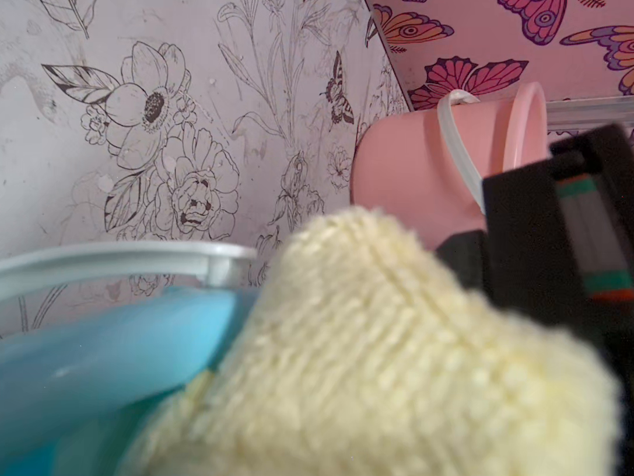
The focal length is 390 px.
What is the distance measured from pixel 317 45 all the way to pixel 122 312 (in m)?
0.44

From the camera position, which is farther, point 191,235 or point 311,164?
point 311,164

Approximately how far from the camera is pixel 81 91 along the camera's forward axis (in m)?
0.22

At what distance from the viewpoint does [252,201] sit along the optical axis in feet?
1.25

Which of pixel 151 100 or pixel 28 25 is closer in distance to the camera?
pixel 28 25

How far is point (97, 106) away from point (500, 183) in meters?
0.23

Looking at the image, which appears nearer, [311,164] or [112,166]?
[112,166]

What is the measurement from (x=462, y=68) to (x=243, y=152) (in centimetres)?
50.5

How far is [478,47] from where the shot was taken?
673mm

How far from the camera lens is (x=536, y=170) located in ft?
0.35

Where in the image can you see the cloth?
[366, 374]

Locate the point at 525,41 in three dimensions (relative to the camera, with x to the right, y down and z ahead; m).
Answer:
(0.295, -0.272, 0.651)

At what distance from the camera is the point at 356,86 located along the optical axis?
541mm

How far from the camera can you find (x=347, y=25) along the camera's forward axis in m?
0.50

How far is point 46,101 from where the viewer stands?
202 millimetres

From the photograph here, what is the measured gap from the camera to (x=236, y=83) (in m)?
0.34

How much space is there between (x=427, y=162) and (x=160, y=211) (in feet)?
1.06

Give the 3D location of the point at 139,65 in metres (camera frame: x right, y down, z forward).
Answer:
(-0.127, -0.116, 0.254)
